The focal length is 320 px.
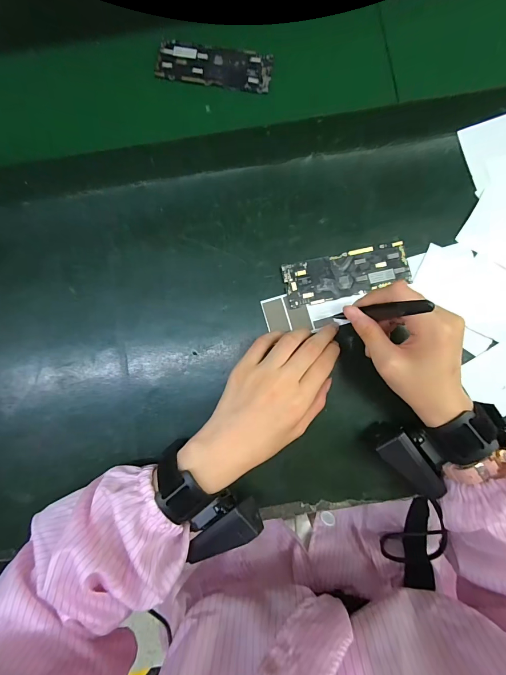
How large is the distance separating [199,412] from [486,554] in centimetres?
28.0

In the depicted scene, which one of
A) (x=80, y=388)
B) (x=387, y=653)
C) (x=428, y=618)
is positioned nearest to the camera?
(x=387, y=653)

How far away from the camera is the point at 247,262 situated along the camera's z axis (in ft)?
1.08

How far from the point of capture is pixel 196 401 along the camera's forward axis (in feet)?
1.06

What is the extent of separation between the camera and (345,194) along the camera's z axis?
0.33m

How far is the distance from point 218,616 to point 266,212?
354mm

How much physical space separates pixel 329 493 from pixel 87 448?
248 mm

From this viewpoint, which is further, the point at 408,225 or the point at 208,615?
the point at 408,225

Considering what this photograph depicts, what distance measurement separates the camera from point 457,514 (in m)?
0.27

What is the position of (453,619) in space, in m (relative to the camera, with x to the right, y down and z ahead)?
(0.144, 0.203, 0.230)

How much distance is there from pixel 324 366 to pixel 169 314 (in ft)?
0.53

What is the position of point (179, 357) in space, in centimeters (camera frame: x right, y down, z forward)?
(-7.4, 2.0, 32.1)

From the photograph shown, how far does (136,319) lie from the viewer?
0.33 metres

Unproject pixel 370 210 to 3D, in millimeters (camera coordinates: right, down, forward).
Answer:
(120, -130, 328)

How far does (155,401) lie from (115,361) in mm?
57

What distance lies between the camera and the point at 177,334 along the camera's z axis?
324 mm

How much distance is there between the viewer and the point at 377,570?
1.188 ft

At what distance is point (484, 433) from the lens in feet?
0.82

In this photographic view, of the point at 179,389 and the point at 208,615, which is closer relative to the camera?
the point at 208,615

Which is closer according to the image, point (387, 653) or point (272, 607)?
point (387, 653)

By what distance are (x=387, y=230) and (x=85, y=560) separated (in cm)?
38.4

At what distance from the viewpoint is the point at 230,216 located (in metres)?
0.33

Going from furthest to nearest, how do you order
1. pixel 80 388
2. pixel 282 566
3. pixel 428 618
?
1. pixel 282 566
2. pixel 80 388
3. pixel 428 618
